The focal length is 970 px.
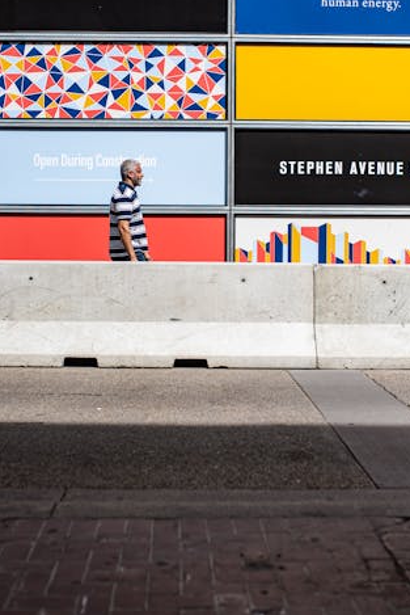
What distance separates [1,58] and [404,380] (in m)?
7.00

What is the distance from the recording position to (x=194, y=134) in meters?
12.9

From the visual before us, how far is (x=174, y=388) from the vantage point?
885 centimetres

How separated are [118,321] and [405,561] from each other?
6.11 metres

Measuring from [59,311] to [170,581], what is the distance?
626 centimetres

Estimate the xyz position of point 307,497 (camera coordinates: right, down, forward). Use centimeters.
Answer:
(55, 102, 534)

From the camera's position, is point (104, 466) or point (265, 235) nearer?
point (104, 466)

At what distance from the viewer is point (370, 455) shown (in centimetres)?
626

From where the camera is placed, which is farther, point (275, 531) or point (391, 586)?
point (275, 531)

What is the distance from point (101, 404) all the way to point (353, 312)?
127 inches

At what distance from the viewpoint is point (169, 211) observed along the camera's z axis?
511 inches

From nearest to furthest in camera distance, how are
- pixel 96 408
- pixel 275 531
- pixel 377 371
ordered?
1. pixel 275 531
2. pixel 96 408
3. pixel 377 371

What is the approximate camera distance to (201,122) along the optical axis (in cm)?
1283

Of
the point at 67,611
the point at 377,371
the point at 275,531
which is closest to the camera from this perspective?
the point at 67,611

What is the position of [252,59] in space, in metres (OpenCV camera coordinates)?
(0.63, -3.31, 12.85)

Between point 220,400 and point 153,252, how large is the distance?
508 cm

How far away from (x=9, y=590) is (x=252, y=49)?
1013 centimetres

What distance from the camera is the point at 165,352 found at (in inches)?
394

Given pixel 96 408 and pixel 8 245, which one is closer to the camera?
pixel 96 408

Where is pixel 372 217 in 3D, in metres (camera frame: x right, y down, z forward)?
(2.25, -1.22, 13.06)

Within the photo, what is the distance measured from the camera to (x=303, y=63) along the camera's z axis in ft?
42.4

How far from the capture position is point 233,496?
211 inches

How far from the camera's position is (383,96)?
12978mm
